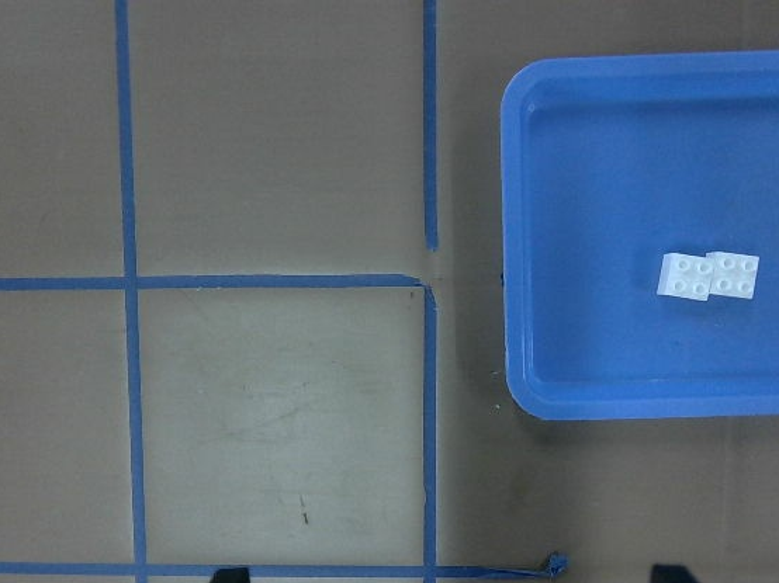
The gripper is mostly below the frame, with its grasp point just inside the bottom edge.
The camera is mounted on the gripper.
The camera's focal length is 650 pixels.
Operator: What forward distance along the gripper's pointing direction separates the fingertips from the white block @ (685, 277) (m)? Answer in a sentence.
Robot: Ignoring sideways offset, the white block @ (685, 277) is ahead of the fingertips along the approach axis by 0.342 m.
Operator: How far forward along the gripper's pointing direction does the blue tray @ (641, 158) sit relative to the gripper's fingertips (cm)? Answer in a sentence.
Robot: Looking down the gripper's axis, the fingertips are behind the blue tray @ (641, 158) by 36.5 cm.
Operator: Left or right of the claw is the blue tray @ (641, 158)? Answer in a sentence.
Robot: To grasp the blue tray @ (641, 158), the jaws have to slide right.
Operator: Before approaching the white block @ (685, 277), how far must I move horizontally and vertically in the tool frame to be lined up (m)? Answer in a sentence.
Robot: The alignment correction needed for the white block @ (685, 277) in the gripper's own frame is 0.198 m to the right and 0.066 m up.
